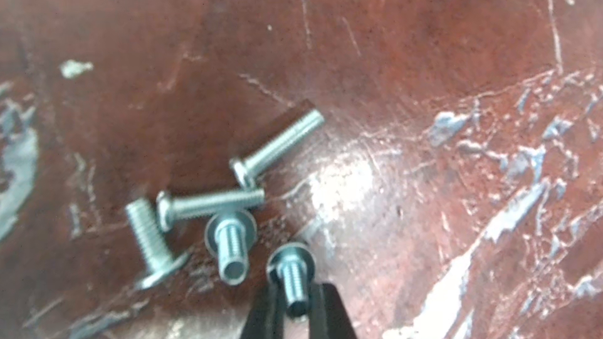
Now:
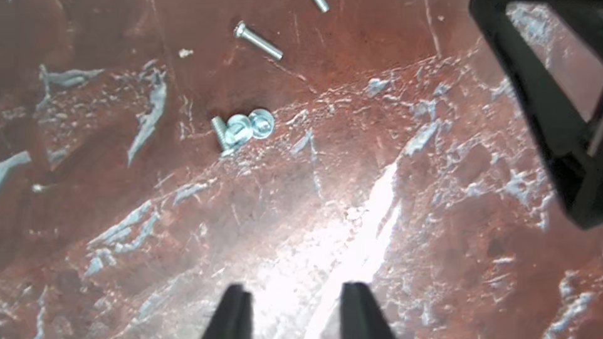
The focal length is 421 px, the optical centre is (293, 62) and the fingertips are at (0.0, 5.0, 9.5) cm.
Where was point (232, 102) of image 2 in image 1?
[177, 162]
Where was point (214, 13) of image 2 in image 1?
out of view
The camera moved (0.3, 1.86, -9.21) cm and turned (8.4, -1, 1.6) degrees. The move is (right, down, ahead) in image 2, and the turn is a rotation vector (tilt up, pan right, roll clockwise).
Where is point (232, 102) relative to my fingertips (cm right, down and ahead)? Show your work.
Match in image 1: (177, 162)
Lens distortion: small
Corrected for the turn = (177, 162) rotated by (-8.4, 1, -1.6) degrees = (183, 233)
Disparity in y = 233 - 102 = 131 px
Pixels from centre = 233 - 62 = 171 px
Depth = (focal length * move down - pixels from centre * move ahead) / disparity = (421 * 1.86 - 171 * (-9.21)) / 131 = (783.06 - (-1574.91)) / 131 = 2357.97 / 131 = 18.0 cm
Right of the camera = (x - centre x) * depth / focal length = (232 - 293) * 18.0 / 421 = -2.6 cm
Down from the camera = (y - centre y) * depth / focal length = (102 - 62) * 18.0 / 421 = 1.7 cm
From the fingertips = (right, down, depth) - fingertips = (-2.6, 1.7, 18.0) - (0.0, 5.0, 9.5) = (-2.6, -3.3, 8.5) cm
Between the fingers? no
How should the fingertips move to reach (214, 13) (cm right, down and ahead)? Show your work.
Match in image 1: out of view, so can't triangulate
Depth by eye ≈ 17.9 cm
Right of the camera = (x - centre x) * depth / focal length = (214 - 293) * 17.9 / 421 = -3.4 cm
Down from the camera = (y - centre y) * depth / focal length = (13 - 62) * 17.9 / 421 = -2.1 cm
From the fingertips = (right, down, depth) - fingertips = (-3.4, -2.1, 17.9) - (0.0, 5.0, 9.5) = (-3.4, -7.1, 8.4) cm
Between the fingers? no
